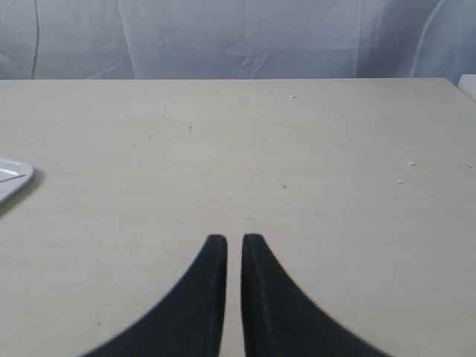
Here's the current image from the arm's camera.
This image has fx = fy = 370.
What's the lateral misalignment of the tray at pixel (11, 179) relative to the jaws (millimeters)?
=> left by 263
how far forward along the gripper's axis is the tray at pixel (11, 179) relative to the finger tips
Report lengths in millimeters. Just the number.
=> 305
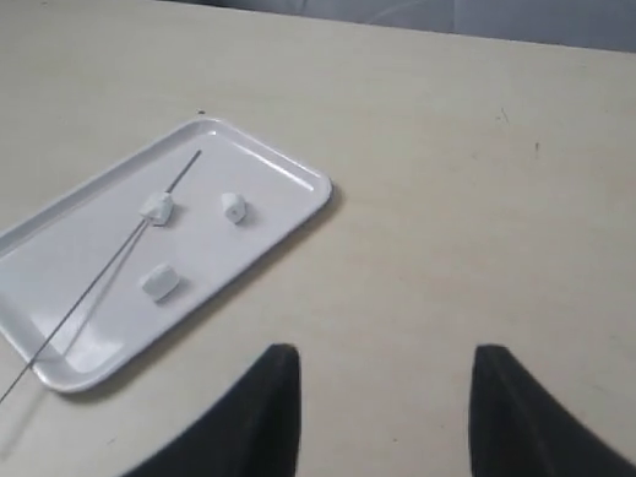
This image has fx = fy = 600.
What's the lateral misalignment of the tray at pixel (74, 291) relative to the jaws (millimeters)?
=> left by 243
how far forward along the gripper's axis is the tray at pixel (74, 291) relative to the finger tips
Report lengths in millimeters. Just the number.
=> 330
